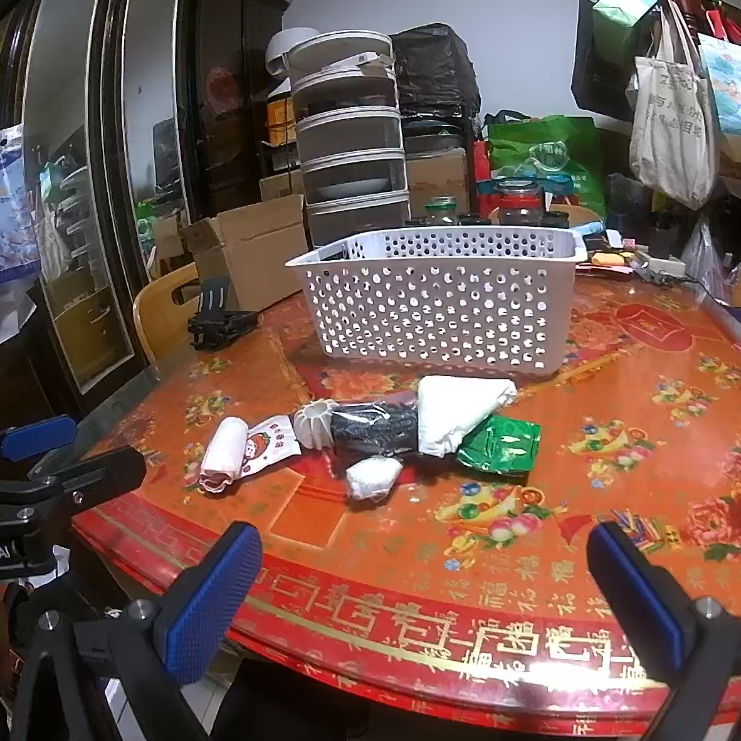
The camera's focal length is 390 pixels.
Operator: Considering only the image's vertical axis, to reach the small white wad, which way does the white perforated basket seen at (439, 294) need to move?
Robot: down
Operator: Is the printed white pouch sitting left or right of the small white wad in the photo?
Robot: left
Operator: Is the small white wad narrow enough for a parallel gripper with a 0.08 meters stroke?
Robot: yes
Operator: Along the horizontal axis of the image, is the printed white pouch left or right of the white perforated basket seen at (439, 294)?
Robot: left
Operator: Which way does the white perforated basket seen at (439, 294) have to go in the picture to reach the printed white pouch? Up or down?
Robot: down
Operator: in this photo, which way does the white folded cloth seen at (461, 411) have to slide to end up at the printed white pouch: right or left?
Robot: left
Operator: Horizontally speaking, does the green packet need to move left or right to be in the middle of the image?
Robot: left
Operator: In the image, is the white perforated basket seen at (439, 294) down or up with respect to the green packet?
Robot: up
